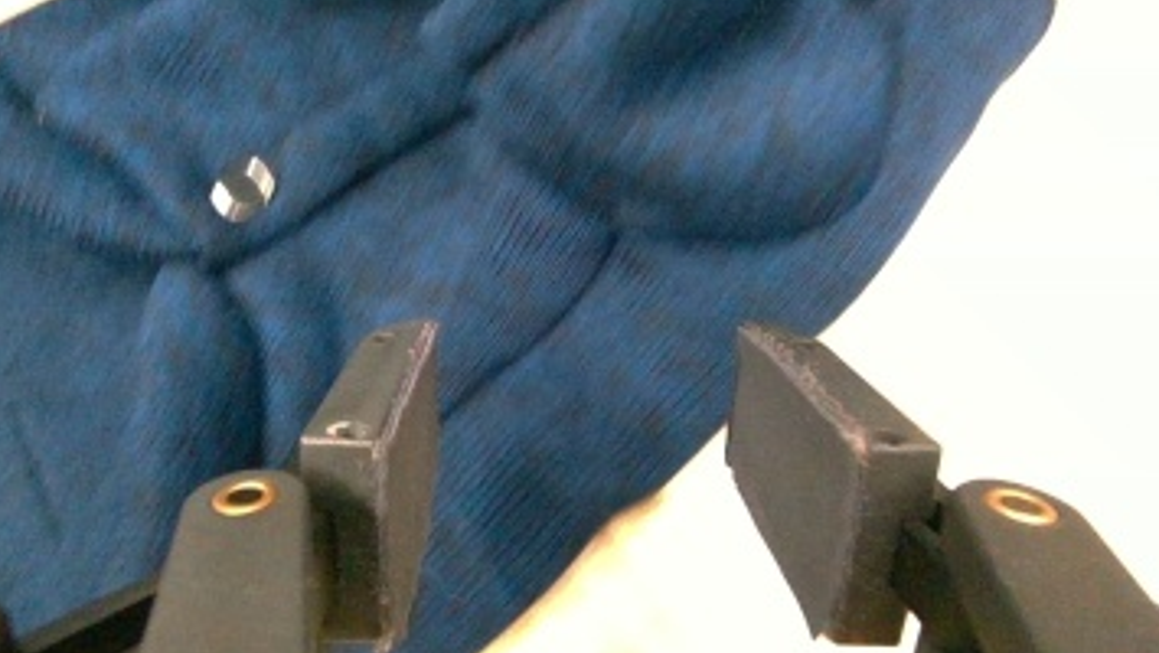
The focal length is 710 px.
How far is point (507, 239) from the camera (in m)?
0.15
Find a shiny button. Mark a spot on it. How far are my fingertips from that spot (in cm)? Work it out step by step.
Where the fingertips would meet: pixel (570, 360), depth ~ 11.2 cm
Shiny button: pixel (239, 184), depth ~ 14.3 cm
Ahead = object depth - fingertip depth = 14.3 - 11.2 = 3.1 cm
Right of the fingertips ~ -6.4 cm
Down from the fingertips ~ -3.4 cm
Distance = sqrt(ahead**2 + right**2 + down**2) = sqrt(3.1**2 + (-6.4)**2 + (-3.4)**2) = 7.9 cm
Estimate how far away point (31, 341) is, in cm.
15.0
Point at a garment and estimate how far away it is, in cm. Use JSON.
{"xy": [396, 125], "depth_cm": 15.2}
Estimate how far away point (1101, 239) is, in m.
0.15
